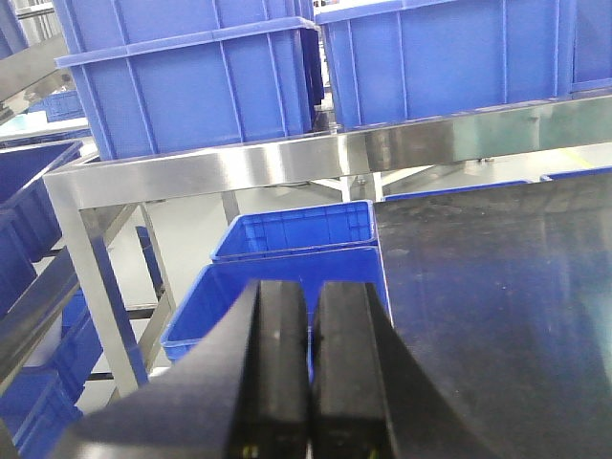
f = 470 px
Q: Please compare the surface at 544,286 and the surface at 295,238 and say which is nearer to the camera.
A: The surface at 544,286
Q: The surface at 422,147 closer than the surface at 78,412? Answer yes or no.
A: Yes
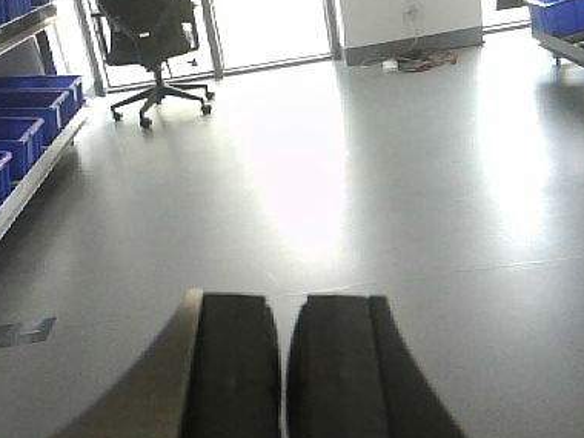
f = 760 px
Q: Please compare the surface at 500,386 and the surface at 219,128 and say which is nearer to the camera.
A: The surface at 500,386
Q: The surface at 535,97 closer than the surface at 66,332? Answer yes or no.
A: No
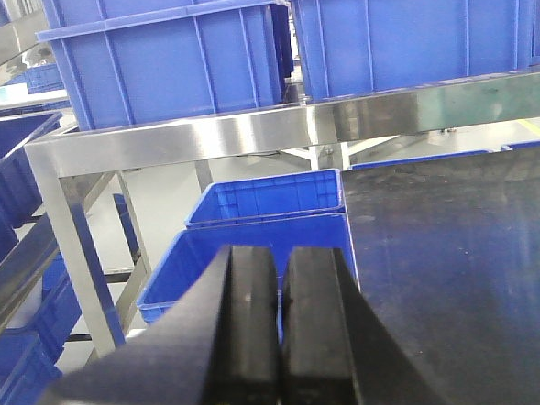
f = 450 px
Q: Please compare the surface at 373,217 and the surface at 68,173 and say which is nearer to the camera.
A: The surface at 373,217
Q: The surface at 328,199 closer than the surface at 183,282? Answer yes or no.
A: No
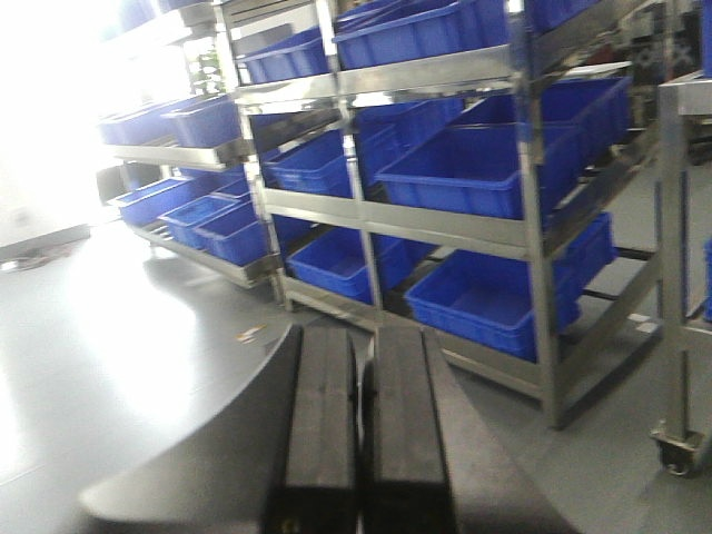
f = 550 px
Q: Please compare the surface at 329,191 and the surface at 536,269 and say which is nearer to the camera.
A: The surface at 536,269
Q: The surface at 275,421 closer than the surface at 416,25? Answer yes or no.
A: Yes
